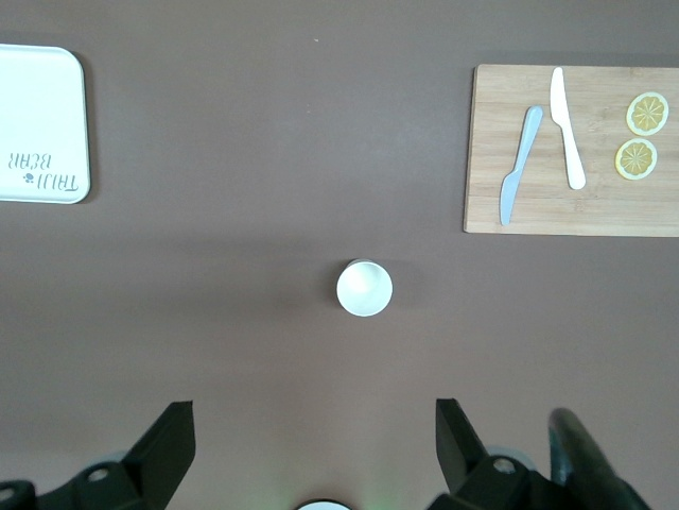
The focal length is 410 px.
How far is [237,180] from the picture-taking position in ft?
2.032

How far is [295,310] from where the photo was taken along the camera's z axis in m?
0.656

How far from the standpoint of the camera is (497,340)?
660 millimetres

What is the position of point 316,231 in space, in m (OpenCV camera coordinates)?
(-0.039, -0.039, 0.633)

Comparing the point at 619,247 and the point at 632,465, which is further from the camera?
the point at 632,465

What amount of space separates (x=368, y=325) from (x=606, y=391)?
1.349 ft

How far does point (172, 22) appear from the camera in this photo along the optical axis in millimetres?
580

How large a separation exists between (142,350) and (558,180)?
70.5 cm

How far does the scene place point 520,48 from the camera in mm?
582

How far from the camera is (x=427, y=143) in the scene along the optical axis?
607 mm

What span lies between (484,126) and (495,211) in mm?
125

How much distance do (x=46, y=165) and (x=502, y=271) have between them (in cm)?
71.5

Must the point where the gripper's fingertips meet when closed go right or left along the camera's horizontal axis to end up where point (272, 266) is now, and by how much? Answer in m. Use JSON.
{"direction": "left", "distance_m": 0.098}

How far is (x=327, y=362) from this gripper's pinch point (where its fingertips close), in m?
0.520

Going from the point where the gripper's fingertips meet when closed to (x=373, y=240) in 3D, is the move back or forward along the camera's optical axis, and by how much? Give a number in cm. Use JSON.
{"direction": "forward", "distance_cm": 47.1}

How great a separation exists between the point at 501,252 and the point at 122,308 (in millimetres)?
608

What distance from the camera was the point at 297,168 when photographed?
0.616 metres

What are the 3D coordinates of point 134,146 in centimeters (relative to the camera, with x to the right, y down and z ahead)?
(-31.1, -16.5, 61.1)

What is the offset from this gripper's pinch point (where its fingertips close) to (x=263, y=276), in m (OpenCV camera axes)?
(-0.112, -0.028, 0.483)

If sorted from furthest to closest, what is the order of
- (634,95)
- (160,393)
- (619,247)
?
1. (160,393)
2. (619,247)
3. (634,95)

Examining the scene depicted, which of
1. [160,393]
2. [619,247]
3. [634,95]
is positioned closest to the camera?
[634,95]

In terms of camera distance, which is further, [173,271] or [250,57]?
[173,271]

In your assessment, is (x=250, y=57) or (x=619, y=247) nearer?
(x=250, y=57)

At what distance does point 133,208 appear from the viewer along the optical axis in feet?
2.064

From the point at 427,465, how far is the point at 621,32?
2.405 ft

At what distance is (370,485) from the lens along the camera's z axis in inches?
27.97

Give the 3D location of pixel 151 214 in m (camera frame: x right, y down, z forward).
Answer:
(-0.294, -0.065, 0.630)
